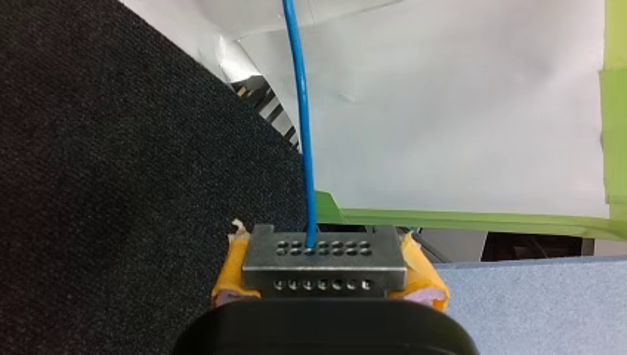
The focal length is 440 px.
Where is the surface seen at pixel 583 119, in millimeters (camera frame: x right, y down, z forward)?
(165, -44, 276)

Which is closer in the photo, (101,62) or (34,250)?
(34,250)

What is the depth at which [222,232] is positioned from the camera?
1.269 ft

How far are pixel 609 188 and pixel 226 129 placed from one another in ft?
1.006

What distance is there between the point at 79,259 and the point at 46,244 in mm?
23

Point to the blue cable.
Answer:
[303, 111]

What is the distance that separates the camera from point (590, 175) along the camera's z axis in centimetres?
30.4

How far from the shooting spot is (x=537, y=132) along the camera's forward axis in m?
0.297

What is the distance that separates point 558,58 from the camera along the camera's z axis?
0.257 metres

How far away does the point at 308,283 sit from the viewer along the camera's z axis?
111 mm

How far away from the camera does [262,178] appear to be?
0.425 metres

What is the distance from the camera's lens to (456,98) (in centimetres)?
31.1

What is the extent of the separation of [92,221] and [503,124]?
300 millimetres

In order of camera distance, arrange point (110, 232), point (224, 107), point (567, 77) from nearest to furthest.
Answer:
point (567, 77) < point (110, 232) < point (224, 107)

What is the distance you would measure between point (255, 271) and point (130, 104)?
30.8 cm

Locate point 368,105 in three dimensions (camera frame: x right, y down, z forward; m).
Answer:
(0.043, -0.068, 0.362)

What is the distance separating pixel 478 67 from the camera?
0.941 feet

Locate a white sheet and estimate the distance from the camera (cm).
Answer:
(457, 111), 31.7 cm

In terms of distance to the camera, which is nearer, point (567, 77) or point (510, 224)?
point (567, 77)
